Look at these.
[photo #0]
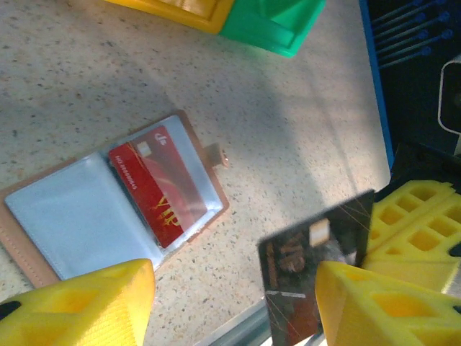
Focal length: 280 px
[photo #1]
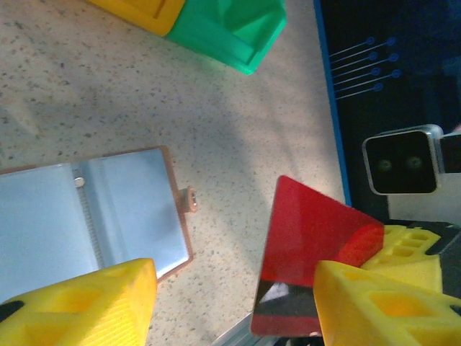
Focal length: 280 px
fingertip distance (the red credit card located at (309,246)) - 3.5 cm
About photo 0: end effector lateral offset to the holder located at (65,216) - 10.7 cm to the left
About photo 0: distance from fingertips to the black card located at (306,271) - 3.6 cm
